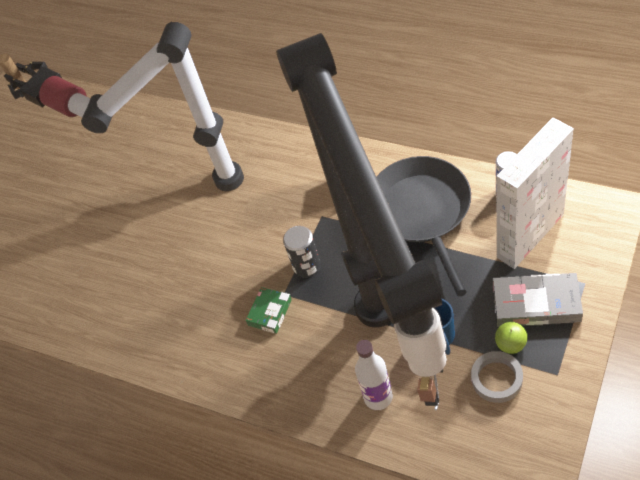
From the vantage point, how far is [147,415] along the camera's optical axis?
2.854 m

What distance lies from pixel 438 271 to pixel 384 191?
0.255 metres

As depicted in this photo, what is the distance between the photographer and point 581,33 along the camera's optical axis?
345.1 centimetres

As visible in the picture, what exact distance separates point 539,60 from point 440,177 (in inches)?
60.55

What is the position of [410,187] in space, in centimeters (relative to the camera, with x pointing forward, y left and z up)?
(209.3, -21.6, 12.5)

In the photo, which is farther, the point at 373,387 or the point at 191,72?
the point at 191,72

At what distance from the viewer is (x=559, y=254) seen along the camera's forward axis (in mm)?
1931

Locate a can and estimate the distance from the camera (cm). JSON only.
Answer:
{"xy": [301, 251], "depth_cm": 191.3}

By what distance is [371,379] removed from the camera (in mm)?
1684

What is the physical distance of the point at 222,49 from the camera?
147.37 inches

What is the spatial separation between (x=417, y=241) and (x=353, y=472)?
3.135 feet

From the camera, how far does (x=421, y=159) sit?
2.089 metres

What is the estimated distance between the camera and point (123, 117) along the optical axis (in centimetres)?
238.8

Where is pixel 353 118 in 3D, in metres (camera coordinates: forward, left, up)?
(3.406, -0.130, 0.472)

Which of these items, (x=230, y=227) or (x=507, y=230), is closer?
(x=507, y=230)

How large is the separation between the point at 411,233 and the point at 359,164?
0.682 meters

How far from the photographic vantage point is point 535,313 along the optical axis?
182.1 cm
